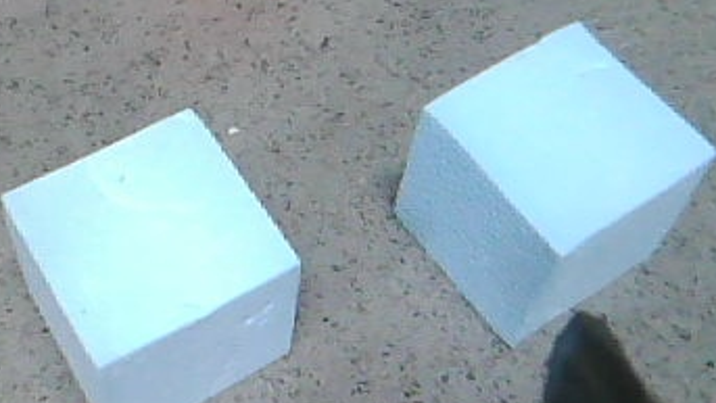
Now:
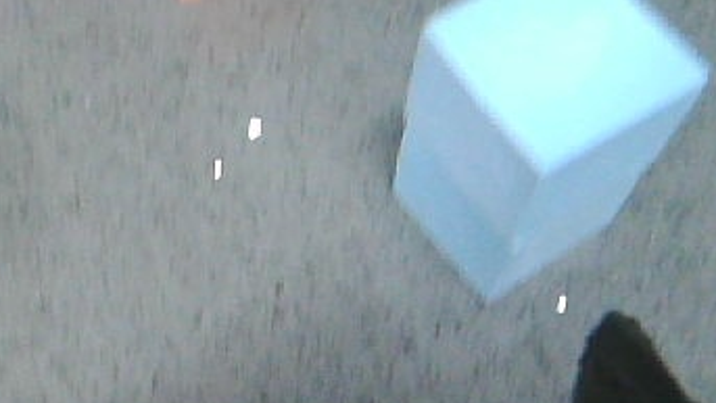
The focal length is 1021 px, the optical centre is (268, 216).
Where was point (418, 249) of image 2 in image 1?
[422, 275]
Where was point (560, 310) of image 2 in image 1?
hidden
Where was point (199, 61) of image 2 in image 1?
[172, 54]
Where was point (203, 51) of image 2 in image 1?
[178, 43]
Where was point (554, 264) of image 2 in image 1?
[583, 301]
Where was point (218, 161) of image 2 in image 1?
hidden
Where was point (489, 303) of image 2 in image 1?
[507, 343]
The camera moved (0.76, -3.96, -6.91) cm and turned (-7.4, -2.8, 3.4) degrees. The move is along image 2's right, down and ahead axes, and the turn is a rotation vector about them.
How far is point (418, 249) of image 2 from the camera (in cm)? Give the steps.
Same point in image 1: (422, 275)
Lens distortion: small
Without the rotation = (422, 275) rotated by (7.4, 2.8, -3.4) degrees = (473, 132)
Shift in y = 132 - 249 = -117 px
Pixels from centre = 132 - 216 = -84 px
Depth = (focal length * move down - pixels from centre * move ahead) / shift = (1021 * (-3.96) - (-84) * (-6.91)) / (-117) = (-4043.16 - 580.44) / (-117) = -4623.6 / (-117) = 39.5 cm
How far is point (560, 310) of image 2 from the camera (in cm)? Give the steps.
Same point in image 1: hidden, so can't triangulate
Estimated depth ≈ 38.3 cm
